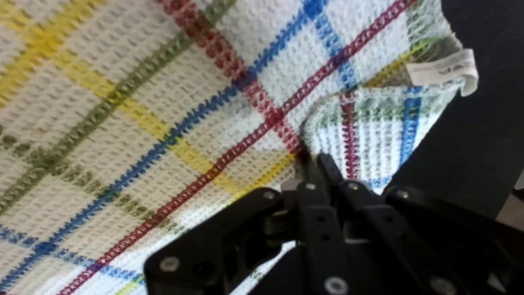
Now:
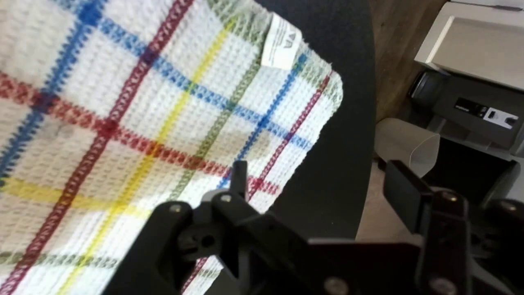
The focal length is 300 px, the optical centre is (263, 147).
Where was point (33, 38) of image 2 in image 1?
out of view
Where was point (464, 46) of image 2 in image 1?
out of view
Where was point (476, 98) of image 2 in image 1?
out of view
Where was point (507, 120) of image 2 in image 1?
out of view
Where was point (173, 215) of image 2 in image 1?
on the gripper
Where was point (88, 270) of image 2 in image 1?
hidden
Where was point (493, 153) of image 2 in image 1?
out of view
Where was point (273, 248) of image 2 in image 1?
on the gripper
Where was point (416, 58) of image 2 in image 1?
out of view
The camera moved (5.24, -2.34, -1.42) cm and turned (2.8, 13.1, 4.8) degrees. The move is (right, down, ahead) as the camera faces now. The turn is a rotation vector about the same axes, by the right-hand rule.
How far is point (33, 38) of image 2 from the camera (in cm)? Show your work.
Same point in image 1: out of view, so can't triangulate
Depth ≈ 12.1 cm
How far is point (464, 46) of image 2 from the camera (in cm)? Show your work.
Same point in image 1: out of view, so can't triangulate
Depth ≈ 128.2 cm
